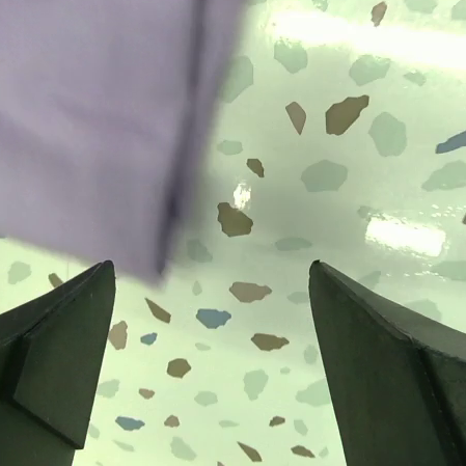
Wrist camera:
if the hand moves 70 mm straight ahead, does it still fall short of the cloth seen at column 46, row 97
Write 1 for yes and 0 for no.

1

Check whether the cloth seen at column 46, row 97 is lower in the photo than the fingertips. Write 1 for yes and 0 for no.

0.

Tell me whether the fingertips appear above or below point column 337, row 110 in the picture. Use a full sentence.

In the picture, the fingertips are below point column 337, row 110.

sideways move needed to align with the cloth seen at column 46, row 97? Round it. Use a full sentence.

Measured sideways from the fingers, the position of the cloth seen at column 46, row 97 is 3 in to the left.

